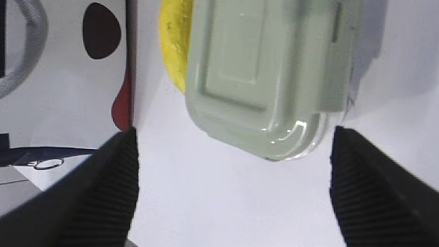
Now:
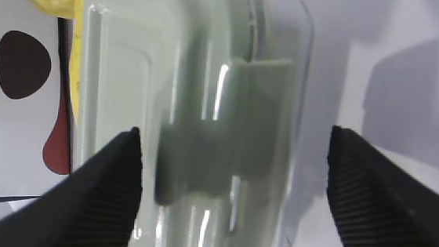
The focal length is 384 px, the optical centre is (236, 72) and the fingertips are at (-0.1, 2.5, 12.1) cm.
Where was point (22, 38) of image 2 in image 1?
[101, 10]
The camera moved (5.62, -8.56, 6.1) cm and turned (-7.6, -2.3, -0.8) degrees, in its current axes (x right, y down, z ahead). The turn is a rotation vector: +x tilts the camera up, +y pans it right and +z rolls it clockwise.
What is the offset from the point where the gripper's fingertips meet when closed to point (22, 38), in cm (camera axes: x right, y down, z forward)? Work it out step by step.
In image 1: (101, 10)
Lens distortion: small
Without the rotation = (101, 10) rotated by (7.6, 2.3, 0.8) degrees = (115, -44)
Parallax in x = 115 - 22 = 93 px
Pixels from centre = 115 - 236 = -121 px
Depth = (focal length * move right - pixels from centre * move ahead) / parallax = (384 * 5.62 - (-121) * 6.1) / 93 = (2158.08 - (-738.1)) / 93 = 2896.18 / 93 = 31.1 cm
Right of the camera ≈ -17.1 cm
Down from the camera ≈ -2.8 cm
From the fingertips = (right, down, depth) - fingertips = (-17.1, -2.8, 31.1) - (-0.1, 2.5, 12.1) = (-17.0, -5.3, 19.0) cm
Would closing now pinch that exact spot? no
